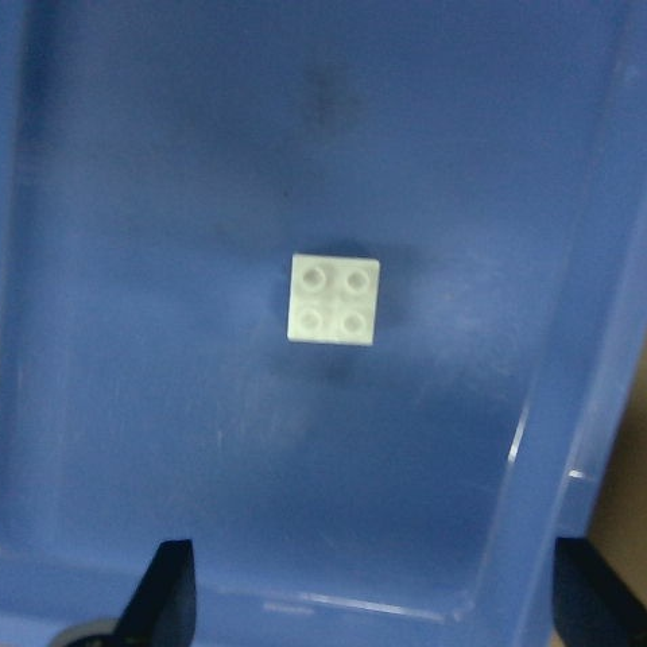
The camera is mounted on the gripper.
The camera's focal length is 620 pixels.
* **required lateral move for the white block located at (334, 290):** left
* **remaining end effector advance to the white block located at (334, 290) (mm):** 100
